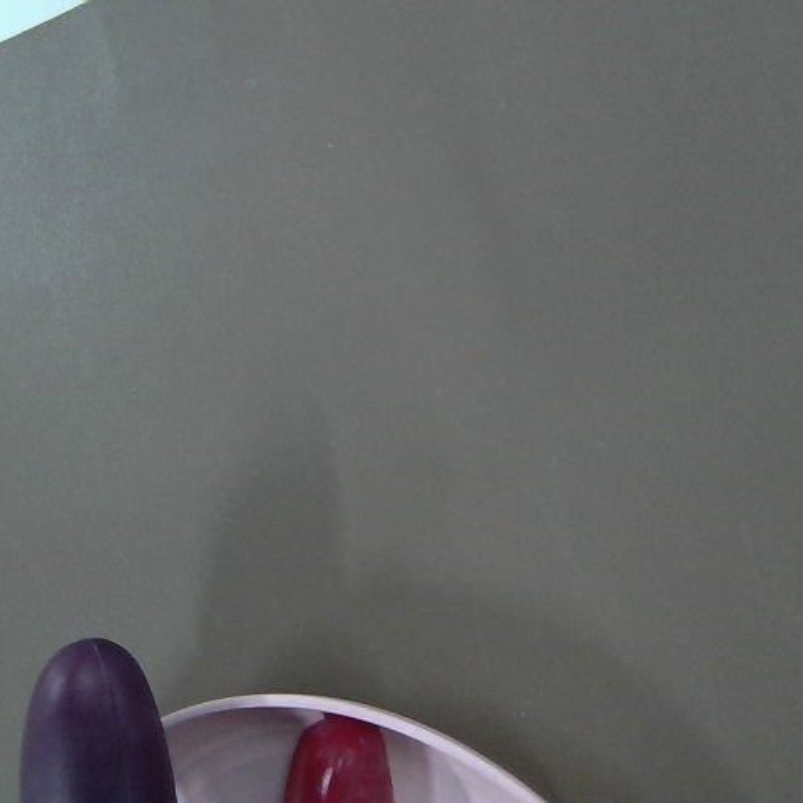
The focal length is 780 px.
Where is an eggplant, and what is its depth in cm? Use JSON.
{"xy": [92, 748], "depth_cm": 19.6}
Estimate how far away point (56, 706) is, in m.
0.20
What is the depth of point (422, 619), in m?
0.23
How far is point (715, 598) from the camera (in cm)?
20.2
